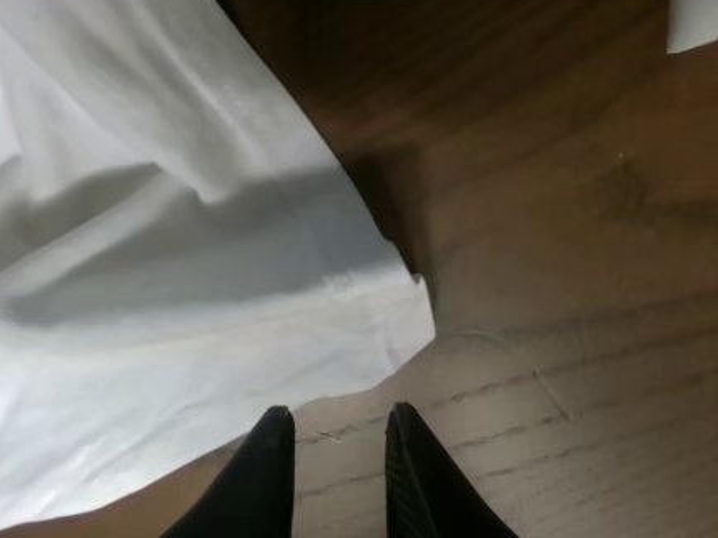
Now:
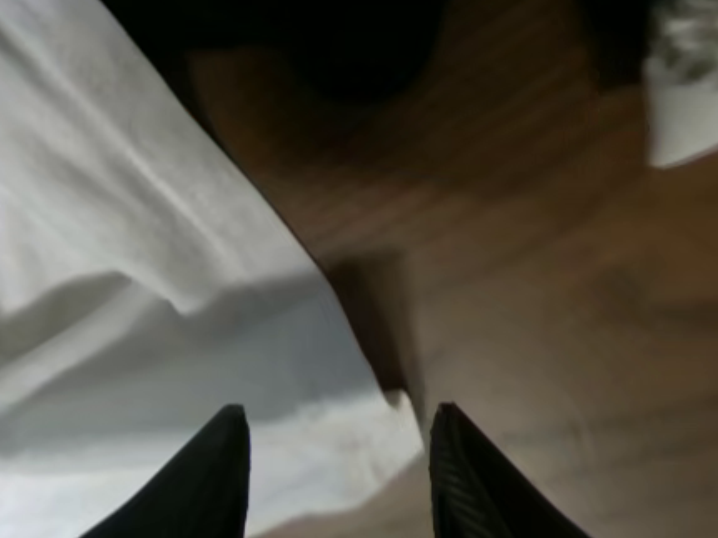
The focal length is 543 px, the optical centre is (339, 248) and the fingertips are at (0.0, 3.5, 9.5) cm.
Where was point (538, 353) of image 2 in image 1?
[545, 249]
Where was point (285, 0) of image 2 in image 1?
out of view
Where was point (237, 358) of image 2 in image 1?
[260, 248]
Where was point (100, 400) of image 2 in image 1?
[132, 281]
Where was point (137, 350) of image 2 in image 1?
[164, 238]
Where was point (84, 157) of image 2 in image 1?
[117, 39]
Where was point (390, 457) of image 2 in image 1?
[405, 342]
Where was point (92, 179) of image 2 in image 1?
[125, 62]
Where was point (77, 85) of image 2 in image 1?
out of view
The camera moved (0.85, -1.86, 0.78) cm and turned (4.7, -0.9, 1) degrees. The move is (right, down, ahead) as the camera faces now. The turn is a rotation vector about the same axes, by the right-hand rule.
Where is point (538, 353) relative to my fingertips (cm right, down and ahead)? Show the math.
Match in image 1: (545, 249)
Lens distortion: small
Corrected for the turn = (545, 249) rotated by (-4.7, 0.9, -1) degrees = (556, 290)
Shift in y = 290 - 353 = -63 px
Pixels from centre = 290 - 248 = 42 px
Depth = (focal length × move down - pixels from centre × move ahead) / shift = (543 × (-1.86) - 42 × 0.78) / (-63) = (-1009.98 - 32.76) / (-63) = -1042.74 / (-63) = 16.6 cm
Right of the camera = (x - centre x) × depth / focal length = (538 - 339) × 16.6 / 543 = 6.1 cm
Down from the camera = (y - centre y) × depth / focal length = (353 - 248) × 16.6 / 543 = 3.2 cm
Offset = (right, down, depth) - fingertips = (6.1, 3.2, 16.6) - (0.0, 3.5, 9.5) = (6.1, -0.3, 7.1) cm
Between the fingers? no
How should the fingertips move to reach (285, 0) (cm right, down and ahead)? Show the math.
Match in image 1: out of view, so can't triangulate
Depth by eye ≈ 13.9 cm
Right of the camera = (x - centre x) × depth / focal length = (285 - 339) × 13.9 / 543 = -1.4 cm
Down from the camera = (y - centre y) × depth / focal length = (0 - 248) × 13.9 / 543 = -6.3 cm
Offset = (right, down, depth) - fingertips = (-1.4, -6.3, 13.9) - (0.0, 3.5, 9.5) = (-1.4, -9.8, 4.4) cm
Between the fingers? no
